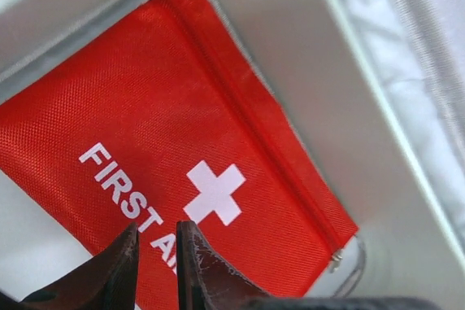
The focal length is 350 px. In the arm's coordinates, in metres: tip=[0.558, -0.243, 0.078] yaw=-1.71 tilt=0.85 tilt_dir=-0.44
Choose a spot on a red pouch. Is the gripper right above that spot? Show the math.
Red pouch: at (145, 138)
Going straight down, the gripper lands at: (150, 219)
Gap right in the image ≈ -0.003 m
Gap up in the image ≈ 0.040 m
Image right, in the arm's axes = (cos(yaw), sin(yaw)) = (cos(-1.71), sin(-1.71)) = (-0.139, -0.990)
Image up, in the arm's axes = (-sin(yaw), cos(yaw)) = (0.990, -0.139)
Move = gap right × image right + gap up × image up = -0.003 × (-0.139, -0.990) + 0.040 × (0.990, -0.139) = (0.040, -0.003) m
Target = tip + move = (0.558, -0.243) + (0.040, -0.003) = (0.598, -0.246) m
Distance to move = √(0.040² + (-0.003)²) = 0.040 m
Lined up (within 0.02 m)? 0.040 ≥ 0.02, so no
